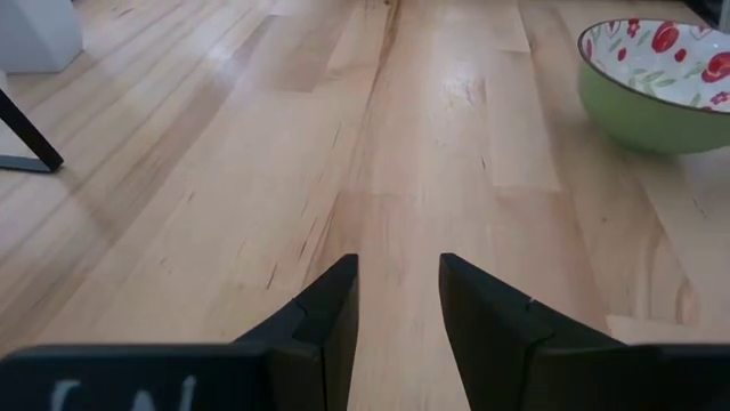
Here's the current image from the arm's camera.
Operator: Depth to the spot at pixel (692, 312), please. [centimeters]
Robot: 17.8
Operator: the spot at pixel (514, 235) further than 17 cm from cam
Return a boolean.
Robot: true
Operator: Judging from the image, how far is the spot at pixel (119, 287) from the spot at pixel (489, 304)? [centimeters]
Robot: 19.1
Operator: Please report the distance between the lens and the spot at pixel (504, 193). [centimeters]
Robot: 22.8
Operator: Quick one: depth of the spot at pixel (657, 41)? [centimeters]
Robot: 26.4
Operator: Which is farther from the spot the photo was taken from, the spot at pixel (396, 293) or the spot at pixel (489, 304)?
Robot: spot at pixel (396, 293)
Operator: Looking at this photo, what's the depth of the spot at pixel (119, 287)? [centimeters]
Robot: 18.7
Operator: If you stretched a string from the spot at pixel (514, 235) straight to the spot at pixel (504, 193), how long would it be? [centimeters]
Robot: 3.2
